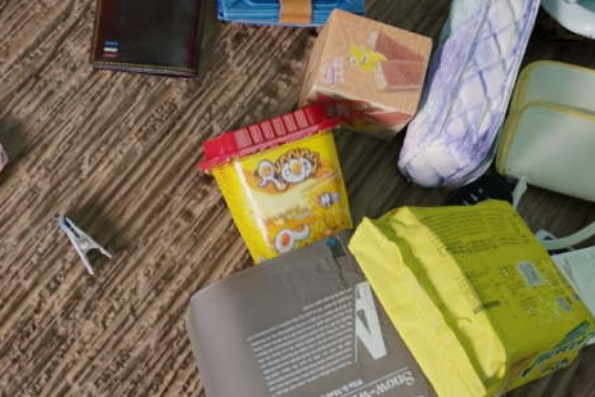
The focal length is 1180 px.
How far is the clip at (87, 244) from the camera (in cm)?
98.8
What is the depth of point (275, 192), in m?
0.956
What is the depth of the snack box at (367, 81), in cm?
107.0
